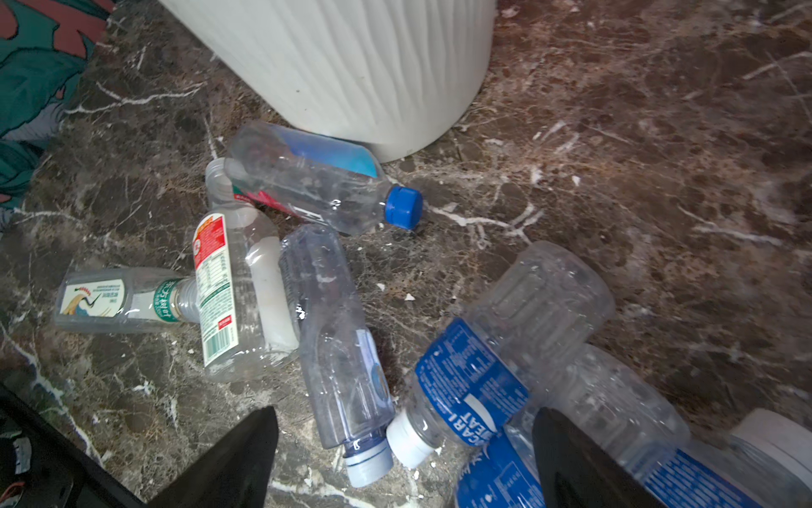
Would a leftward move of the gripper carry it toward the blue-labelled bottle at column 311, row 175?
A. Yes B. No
A
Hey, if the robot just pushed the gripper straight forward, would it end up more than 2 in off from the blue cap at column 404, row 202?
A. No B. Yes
A
